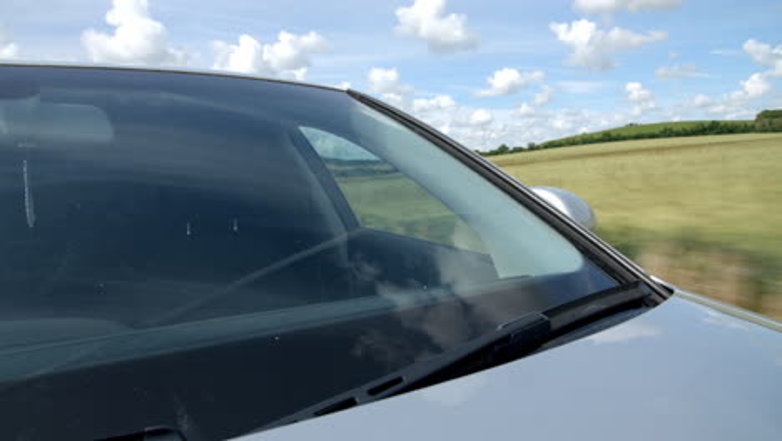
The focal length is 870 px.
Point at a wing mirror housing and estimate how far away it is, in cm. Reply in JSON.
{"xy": [568, 206], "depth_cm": 177.9}
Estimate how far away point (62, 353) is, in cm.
116.2
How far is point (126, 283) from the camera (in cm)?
126.2
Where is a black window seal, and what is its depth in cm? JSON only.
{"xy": [523, 197], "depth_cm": 161.6}
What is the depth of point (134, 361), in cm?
115.5
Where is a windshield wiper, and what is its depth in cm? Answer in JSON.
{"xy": [485, 349], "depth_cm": 124.8}
